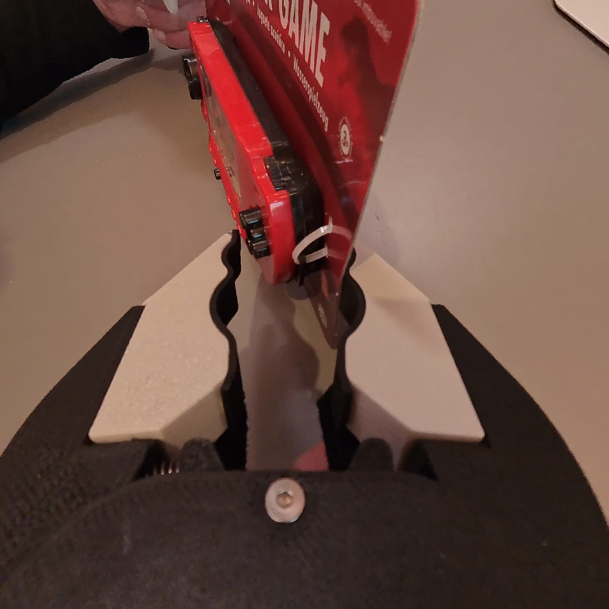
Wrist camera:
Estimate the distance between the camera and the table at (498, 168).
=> ~6.8in.
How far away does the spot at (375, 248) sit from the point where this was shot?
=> ~7.1in.
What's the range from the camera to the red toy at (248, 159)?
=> ~4.4in.
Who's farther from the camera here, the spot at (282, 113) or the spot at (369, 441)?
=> The spot at (282, 113).
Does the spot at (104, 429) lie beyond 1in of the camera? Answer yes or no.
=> Yes.
